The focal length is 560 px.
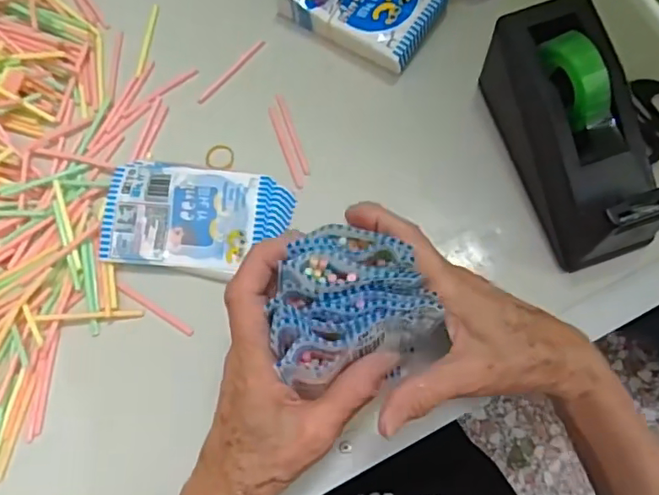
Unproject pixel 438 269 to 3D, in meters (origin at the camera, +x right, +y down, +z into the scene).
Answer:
(0.056, 0.011, 0.286)

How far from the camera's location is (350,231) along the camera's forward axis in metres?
0.271

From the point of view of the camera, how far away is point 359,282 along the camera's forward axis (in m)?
0.263

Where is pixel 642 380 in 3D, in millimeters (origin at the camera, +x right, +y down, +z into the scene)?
(545, 231, 932)

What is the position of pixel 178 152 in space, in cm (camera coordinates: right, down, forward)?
(-10.5, -6.5, 40.6)

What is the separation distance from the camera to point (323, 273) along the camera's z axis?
264 millimetres

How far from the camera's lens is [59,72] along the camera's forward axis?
0.427 meters

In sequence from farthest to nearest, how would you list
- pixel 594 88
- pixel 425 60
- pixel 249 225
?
pixel 425 60
pixel 249 225
pixel 594 88

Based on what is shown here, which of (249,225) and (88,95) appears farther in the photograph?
(88,95)

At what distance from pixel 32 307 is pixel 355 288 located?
0.762 feet

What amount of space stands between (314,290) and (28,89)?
0.289m

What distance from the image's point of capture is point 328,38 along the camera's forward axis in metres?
0.416

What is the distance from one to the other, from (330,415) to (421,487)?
26.4 centimetres

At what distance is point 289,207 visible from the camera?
0.383 m

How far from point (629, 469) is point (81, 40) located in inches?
18.10

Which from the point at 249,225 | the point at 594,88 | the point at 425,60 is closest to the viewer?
the point at 594,88

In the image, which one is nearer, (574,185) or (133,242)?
(574,185)

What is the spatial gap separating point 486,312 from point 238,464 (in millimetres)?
146

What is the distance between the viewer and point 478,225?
0.367 m

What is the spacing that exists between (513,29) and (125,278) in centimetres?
28.9

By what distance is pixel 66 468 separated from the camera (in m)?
0.345

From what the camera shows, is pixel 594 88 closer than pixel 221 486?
No

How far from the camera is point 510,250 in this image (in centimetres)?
36.1
